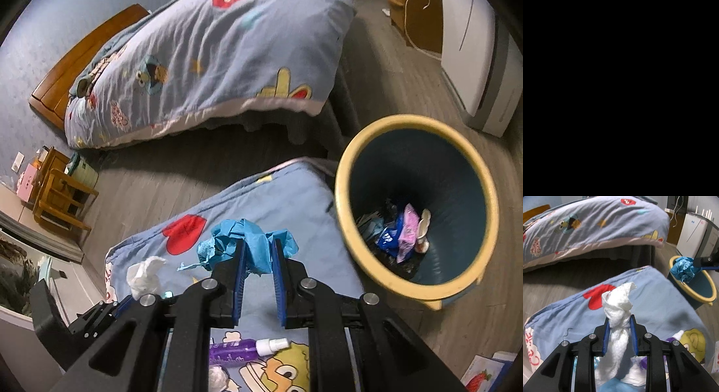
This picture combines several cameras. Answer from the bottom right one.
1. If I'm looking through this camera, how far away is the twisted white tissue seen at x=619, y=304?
approximately 10 cm
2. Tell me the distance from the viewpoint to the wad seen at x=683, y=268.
approximately 13 cm
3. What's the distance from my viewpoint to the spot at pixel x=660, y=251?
approximately 91 cm
